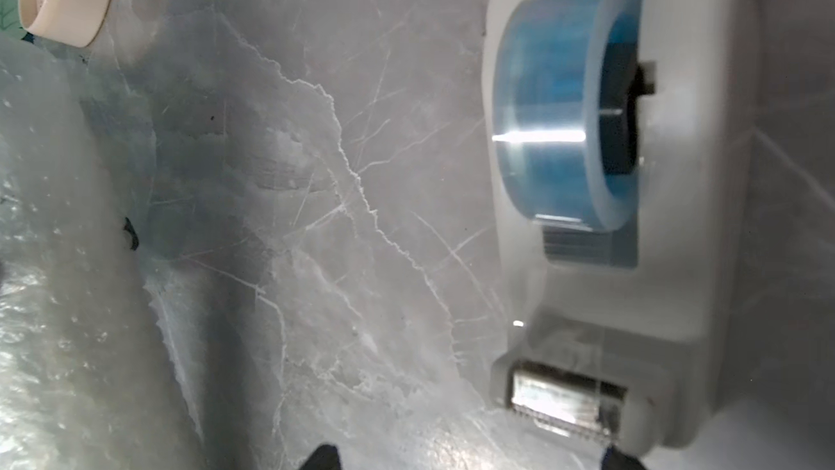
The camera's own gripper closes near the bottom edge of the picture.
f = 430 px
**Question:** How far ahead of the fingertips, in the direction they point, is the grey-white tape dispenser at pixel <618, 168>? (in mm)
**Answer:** 22 mm

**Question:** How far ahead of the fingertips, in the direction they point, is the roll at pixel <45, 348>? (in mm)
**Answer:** 62 mm

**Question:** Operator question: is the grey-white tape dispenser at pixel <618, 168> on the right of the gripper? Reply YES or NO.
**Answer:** YES

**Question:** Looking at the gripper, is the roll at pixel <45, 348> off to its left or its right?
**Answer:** Left

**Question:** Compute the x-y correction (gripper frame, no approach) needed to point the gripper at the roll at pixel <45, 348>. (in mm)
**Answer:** 157 mm left and 24 mm down

